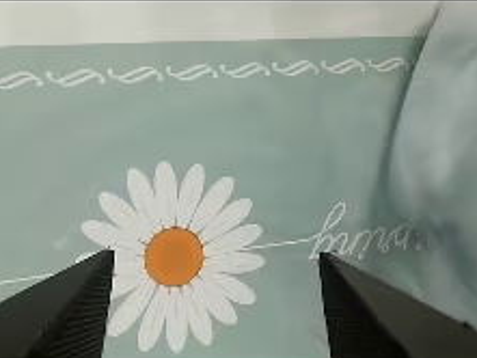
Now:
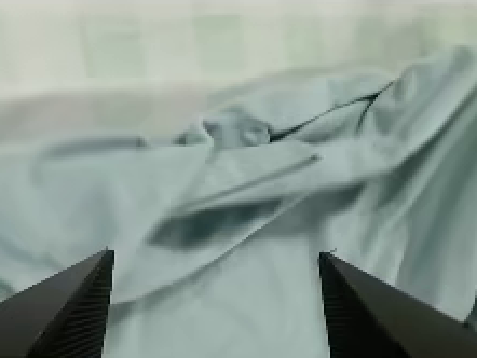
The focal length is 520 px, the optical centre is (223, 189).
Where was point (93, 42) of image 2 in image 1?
out of view
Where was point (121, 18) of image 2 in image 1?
out of view
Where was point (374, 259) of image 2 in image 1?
out of view
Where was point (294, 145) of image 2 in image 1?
out of view
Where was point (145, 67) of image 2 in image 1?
out of view
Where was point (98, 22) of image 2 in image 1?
out of view
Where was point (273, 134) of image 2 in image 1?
out of view
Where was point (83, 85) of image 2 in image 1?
out of view
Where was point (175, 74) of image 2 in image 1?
out of view
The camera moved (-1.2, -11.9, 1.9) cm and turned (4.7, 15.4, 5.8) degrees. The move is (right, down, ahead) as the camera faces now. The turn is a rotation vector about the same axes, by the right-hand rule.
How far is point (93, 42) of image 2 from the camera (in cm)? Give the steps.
In image 1: out of view, so can't triangulate
Depth ≈ 31.8 cm
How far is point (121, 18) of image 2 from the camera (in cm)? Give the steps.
In image 1: out of view, so can't triangulate
Depth ≈ 33.0 cm
